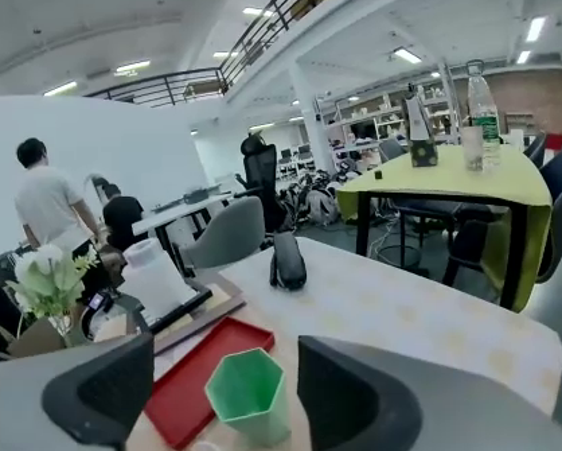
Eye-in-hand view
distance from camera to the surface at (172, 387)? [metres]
Estimated at 0.21 m.

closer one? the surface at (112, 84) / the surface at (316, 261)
Looks like the surface at (316, 261).

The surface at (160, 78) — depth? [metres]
About 3.35 m.

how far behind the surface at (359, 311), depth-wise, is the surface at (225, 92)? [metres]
3.99 m behind.

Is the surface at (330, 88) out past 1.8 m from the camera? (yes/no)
yes

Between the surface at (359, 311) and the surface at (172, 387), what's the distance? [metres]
I get 0.30 m.

